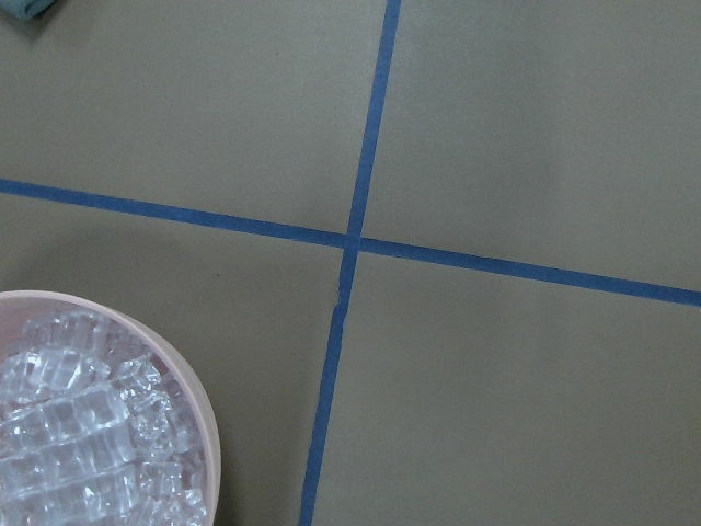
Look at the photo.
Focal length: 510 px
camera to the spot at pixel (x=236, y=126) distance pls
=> Looks like 36 cm.
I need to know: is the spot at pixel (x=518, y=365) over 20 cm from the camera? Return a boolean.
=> true
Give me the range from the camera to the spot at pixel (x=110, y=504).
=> Somewhere near 30 cm.
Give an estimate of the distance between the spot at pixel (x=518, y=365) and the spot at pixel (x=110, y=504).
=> Estimated: 27 cm.
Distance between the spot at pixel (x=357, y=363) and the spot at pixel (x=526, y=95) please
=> Roughly 22 cm.
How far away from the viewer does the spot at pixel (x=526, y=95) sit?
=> Looks like 36 cm.
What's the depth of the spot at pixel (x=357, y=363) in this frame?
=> Looks like 35 cm.
